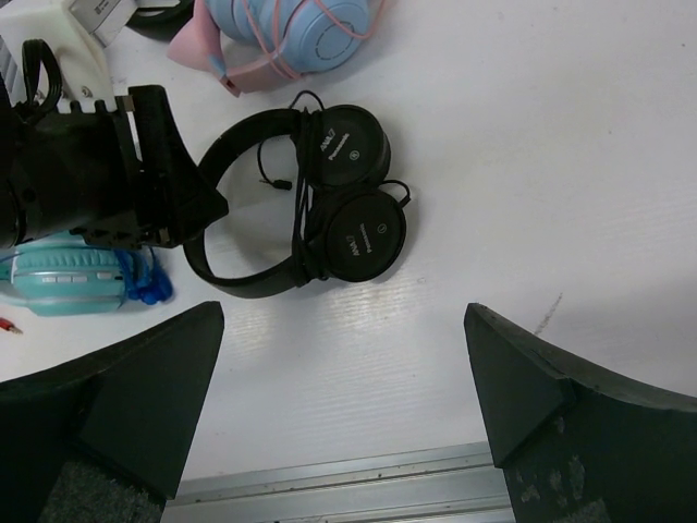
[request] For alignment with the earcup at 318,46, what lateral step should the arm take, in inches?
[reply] My estimate is 1.0 inches to the left.
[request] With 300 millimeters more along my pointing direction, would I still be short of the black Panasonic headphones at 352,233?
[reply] no
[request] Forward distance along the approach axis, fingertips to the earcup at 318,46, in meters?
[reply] 0.232 meters ahead.
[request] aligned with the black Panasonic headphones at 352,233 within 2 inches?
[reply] no
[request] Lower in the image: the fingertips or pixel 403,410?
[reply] In the image, pixel 403,410 appears lower than the fingertips.
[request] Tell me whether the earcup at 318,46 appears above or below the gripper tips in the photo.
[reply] The earcup at 318,46 appears above the gripper tips in the photo.
